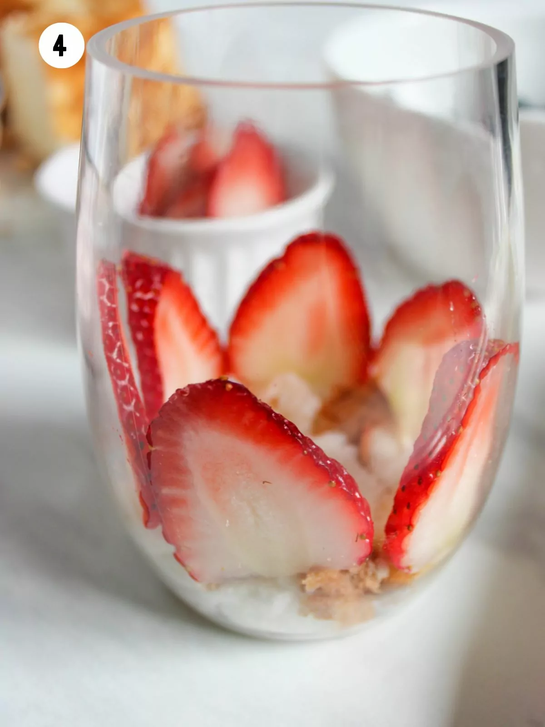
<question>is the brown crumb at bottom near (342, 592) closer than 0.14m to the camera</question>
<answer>no</answer>
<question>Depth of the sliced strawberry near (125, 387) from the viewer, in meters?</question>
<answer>Looks like 0.218m.</answer>
